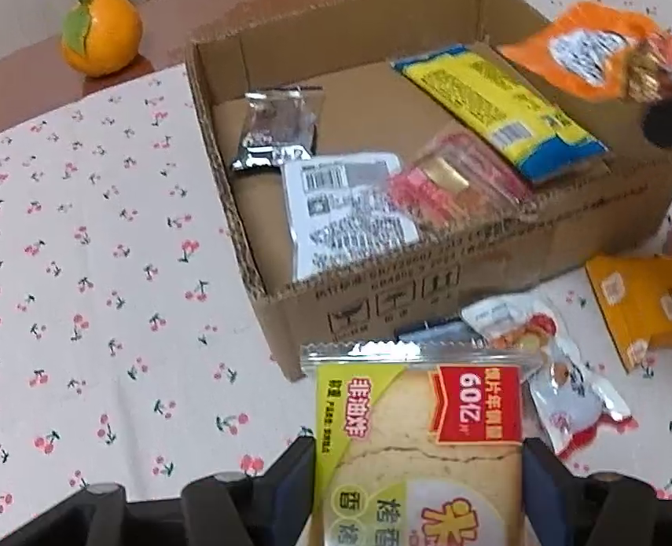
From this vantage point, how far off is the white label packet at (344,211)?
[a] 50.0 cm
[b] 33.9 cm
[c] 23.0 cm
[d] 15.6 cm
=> [b]
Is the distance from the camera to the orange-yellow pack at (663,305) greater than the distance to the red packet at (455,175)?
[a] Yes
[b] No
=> [b]
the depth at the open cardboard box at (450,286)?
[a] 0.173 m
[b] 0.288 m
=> [b]
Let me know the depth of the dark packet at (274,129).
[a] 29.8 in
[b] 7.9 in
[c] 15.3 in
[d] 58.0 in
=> [c]
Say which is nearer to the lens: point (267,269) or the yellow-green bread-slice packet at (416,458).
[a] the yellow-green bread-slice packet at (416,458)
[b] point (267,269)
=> [a]
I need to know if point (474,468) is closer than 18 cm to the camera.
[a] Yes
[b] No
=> [a]
